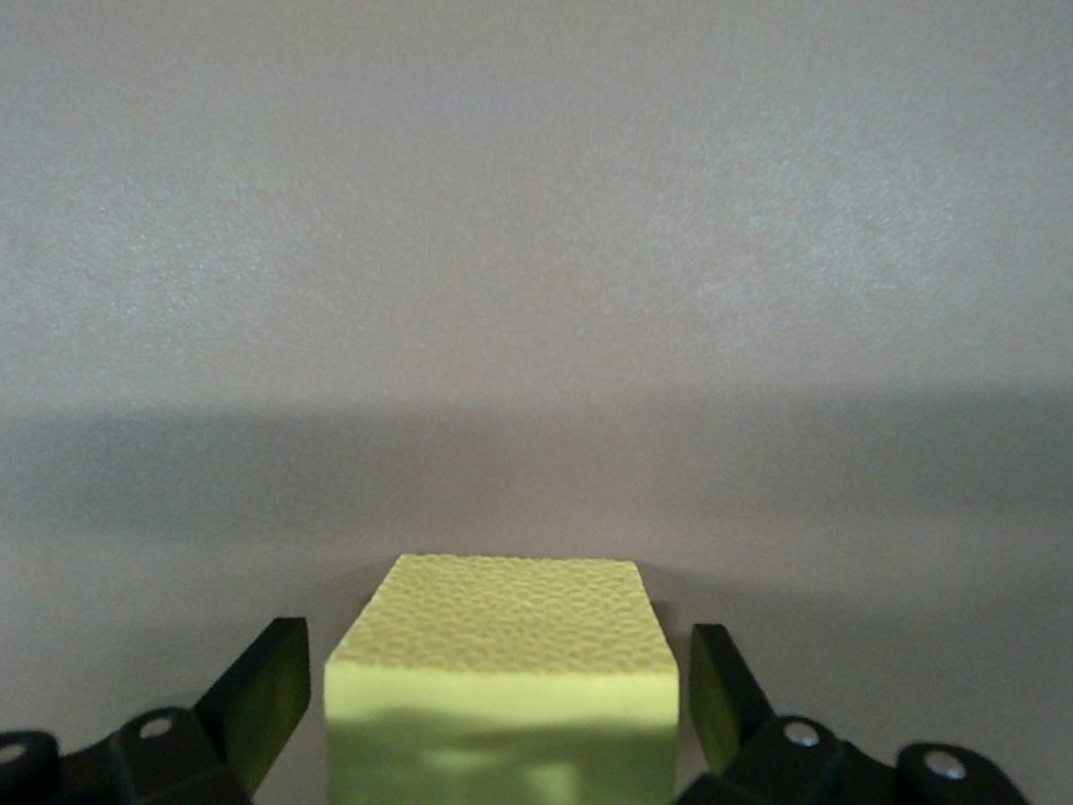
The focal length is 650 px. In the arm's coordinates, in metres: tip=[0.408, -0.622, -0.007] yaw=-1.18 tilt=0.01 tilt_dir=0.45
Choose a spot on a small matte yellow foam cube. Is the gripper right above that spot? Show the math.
Small matte yellow foam cube: at (490, 680)
Where the gripper would land: (500, 655)
Error right in the image ≈ 0.002 m
Error up in the image ≈ 0.022 m (measured in the arm's xy plane; from this camera angle, the point appears below the landing spot)
Image right, in the arm's axes = (cos(yaw), sin(yaw)) = (cos(-1.18), sin(-1.18)) = (0.381, -0.925)
Image up, in the arm's axes = (-sin(yaw), cos(yaw)) = (0.925, 0.381)
Move = error right * image right + error up * image up = 0.002 * (0.381, -0.925) + 0.022 * (0.925, 0.381) = (0.021, 0.007) m
New position = tip + move = (0.408, -0.622) + (0.021, 0.007) = (0.429, -0.615) m
Distance to move = sqrt(0.021^2 + 0.007^2) = 0.022 m
Lined up (within 0.02 m)? 0.022 >= 0.02, so no
